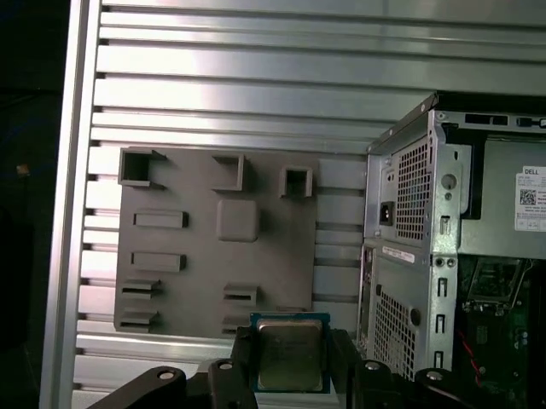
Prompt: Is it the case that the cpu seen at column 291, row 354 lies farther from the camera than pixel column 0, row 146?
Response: no

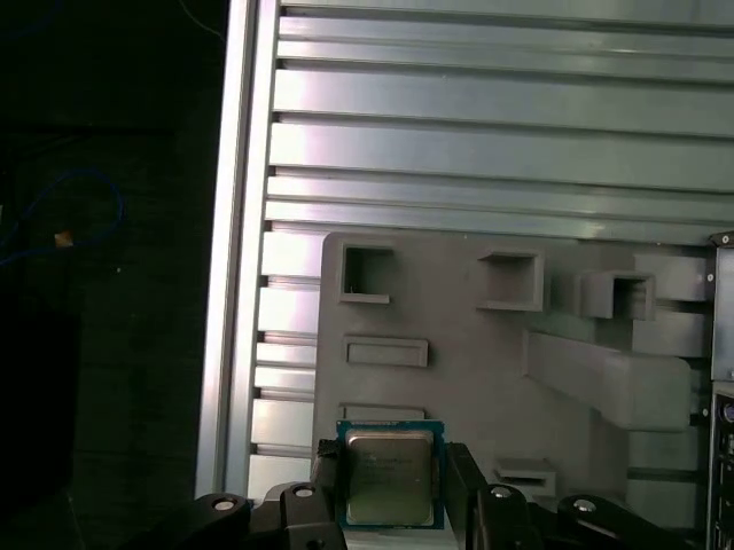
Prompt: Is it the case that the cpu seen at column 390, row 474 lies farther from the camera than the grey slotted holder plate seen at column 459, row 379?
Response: no

